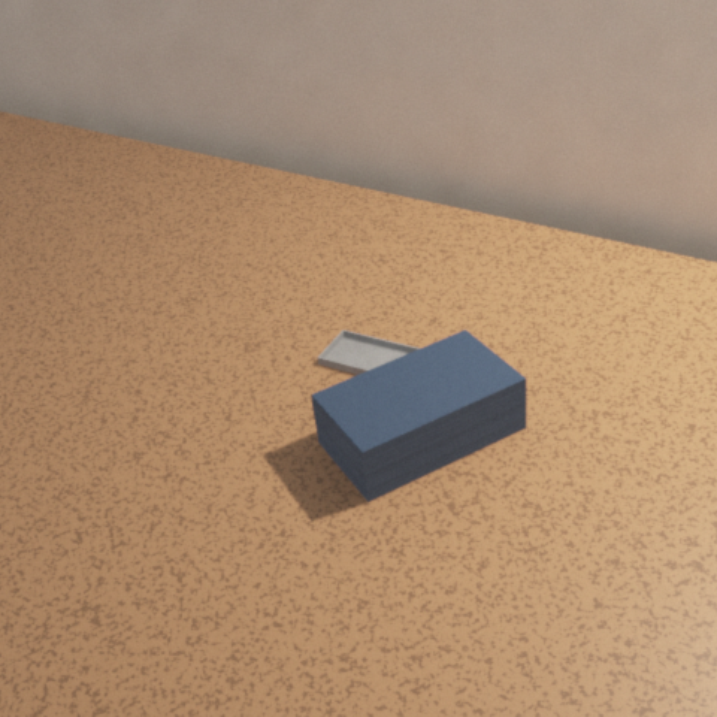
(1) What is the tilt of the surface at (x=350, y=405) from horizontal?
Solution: 0°.
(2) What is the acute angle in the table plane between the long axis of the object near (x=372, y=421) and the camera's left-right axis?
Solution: 29°.
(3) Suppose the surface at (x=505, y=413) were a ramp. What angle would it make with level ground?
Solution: 90°.
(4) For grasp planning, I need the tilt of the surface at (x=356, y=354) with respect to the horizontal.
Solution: 0°.
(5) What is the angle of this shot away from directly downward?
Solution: 54°.
